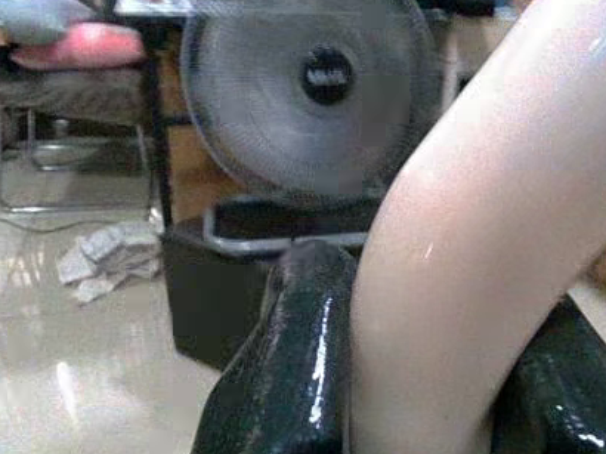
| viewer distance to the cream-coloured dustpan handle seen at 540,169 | 6 centimeters |
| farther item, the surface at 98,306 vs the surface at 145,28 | the surface at 98,306 |
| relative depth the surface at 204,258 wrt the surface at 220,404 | 100 centimeters |
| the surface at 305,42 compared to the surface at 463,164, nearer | the surface at 463,164 |
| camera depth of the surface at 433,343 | 6 centimeters |
